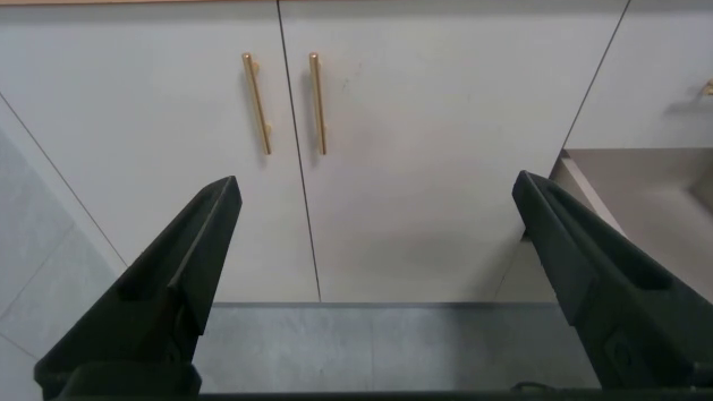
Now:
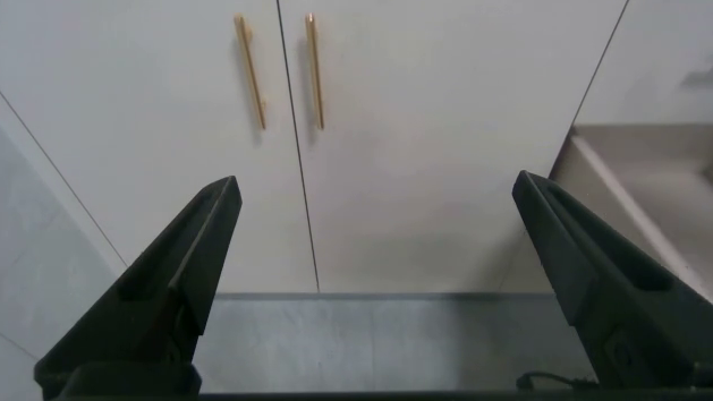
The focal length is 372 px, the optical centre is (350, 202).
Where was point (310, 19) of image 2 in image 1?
[313, 56]
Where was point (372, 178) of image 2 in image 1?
[372, 197]
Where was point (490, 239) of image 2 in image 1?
[485, 253]
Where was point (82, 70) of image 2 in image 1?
[97, 99]
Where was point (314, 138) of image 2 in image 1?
[316, 161]
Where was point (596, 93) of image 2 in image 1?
[586, 119]
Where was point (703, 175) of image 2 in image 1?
[690, 192]
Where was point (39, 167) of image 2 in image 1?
[53, 186]
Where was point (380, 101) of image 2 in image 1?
[379, 127]
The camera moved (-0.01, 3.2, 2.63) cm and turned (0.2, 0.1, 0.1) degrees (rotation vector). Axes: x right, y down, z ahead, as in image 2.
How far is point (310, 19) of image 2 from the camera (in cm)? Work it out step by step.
In image 1: (313, 56)
Lens distortion: small
With the camera's turn undone = (313, 56) rotated by (-0.2, -0.1, -0.1) degrees = (312, 58)
Disparity in y = 58 - 19 = 39 px
Pixels from centre = 58 - 202 = -144 px
Depth = (focal length * move down - pixels from centre * move ahead) / disparity = (372 * 3.2 - (-144) * 2.63) / 39 = (1190.4 - (-378.72)) / 39 = 1569.12 / 39 = 40.2 cm
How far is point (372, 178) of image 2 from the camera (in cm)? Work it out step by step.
In image 1: (372, 197)
Lens distortion: small
With the camera's turn undone = (372, 197) rotated by (-0.2, -0.1, -0.1) degrees = (371, 198)
Disparity in y = 198 - 178 = 20 px
Pixels from centre = 198 - 202 = -4 px
Depth = (focal length * move down - pixels from centre * move ahead) / disparity = (372 * 3.2 - (-4) * 2.63) / 20 = (1190.4 - (-10.52)) / 20 = 1200.92 / 20 = 60.0 cm
